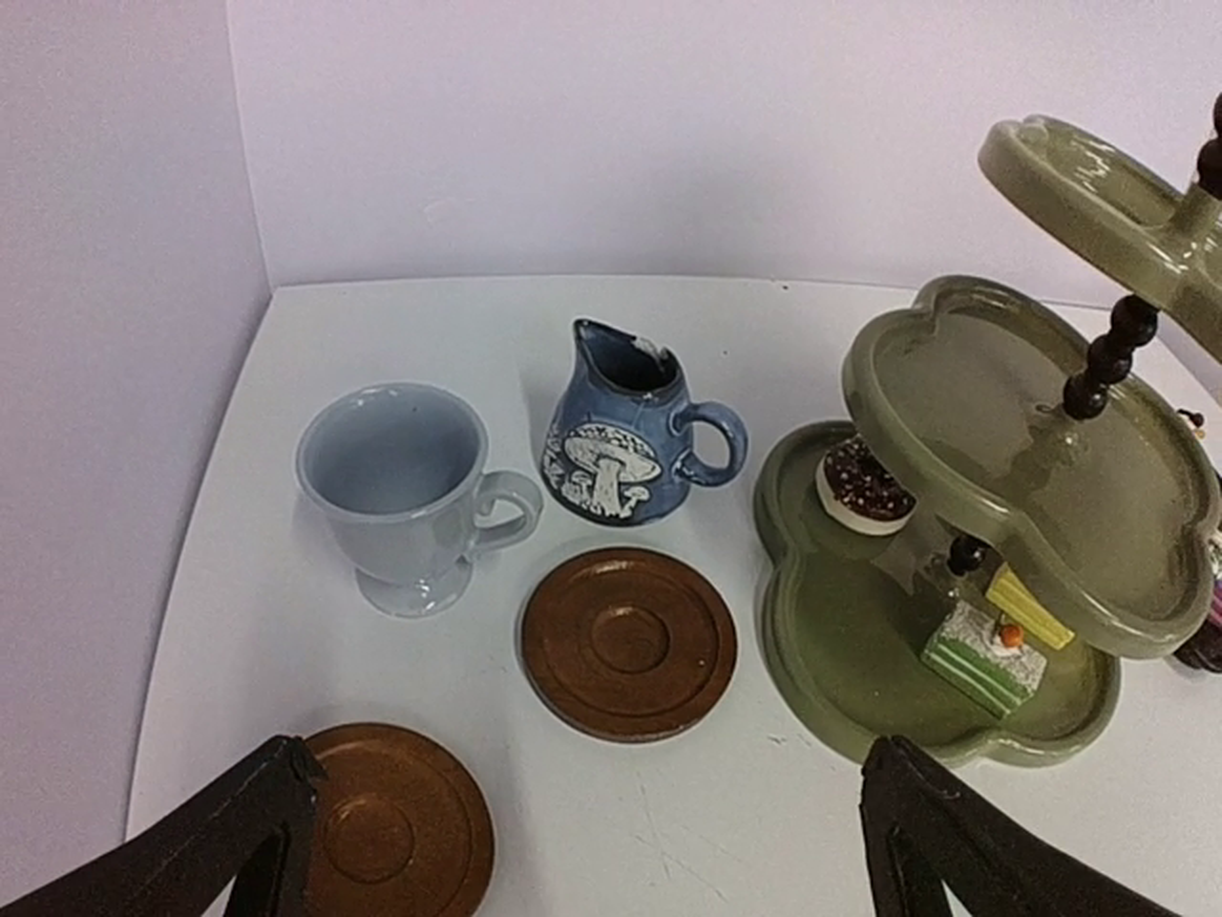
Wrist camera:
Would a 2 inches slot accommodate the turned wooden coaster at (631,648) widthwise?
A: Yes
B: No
B

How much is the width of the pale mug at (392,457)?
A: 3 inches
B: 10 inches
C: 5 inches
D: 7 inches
A

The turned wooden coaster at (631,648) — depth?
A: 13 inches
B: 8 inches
A

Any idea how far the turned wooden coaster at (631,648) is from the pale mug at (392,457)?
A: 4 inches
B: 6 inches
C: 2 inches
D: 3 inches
B

